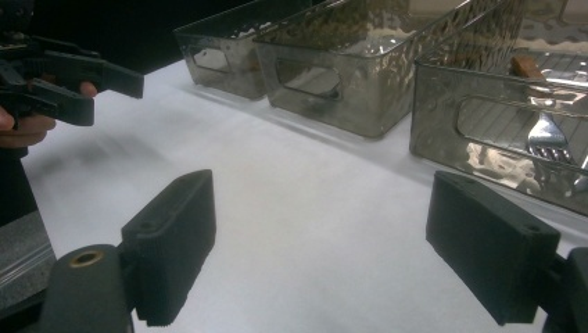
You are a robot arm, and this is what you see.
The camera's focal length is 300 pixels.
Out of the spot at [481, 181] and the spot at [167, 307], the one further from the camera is the spot at [481, 181].
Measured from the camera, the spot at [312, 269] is 18.1 centimeters away.
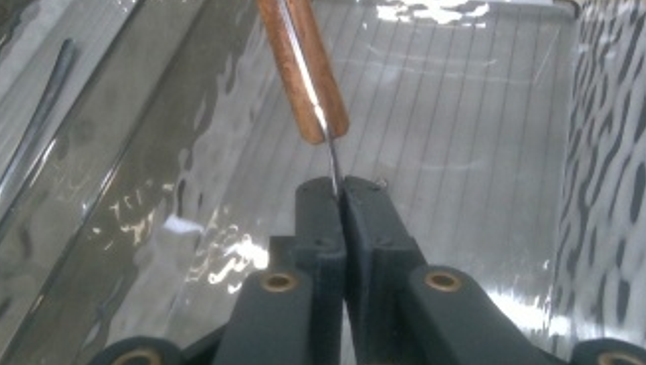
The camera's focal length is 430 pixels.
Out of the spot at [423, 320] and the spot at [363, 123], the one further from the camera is the spot at [363, 123].
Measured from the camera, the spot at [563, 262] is 16.7 centimeters away.
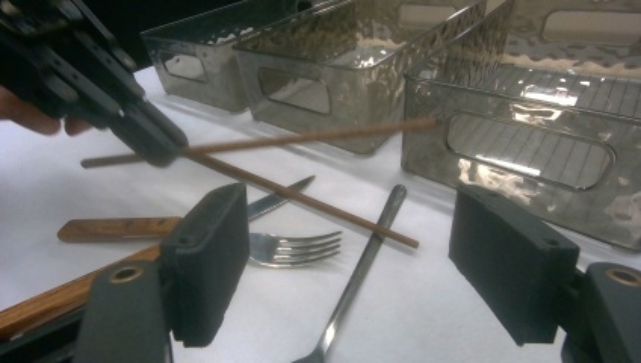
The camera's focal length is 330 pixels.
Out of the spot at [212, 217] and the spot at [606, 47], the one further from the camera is the spot at [606, 47].
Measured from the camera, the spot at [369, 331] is 16.4 centimeters away.
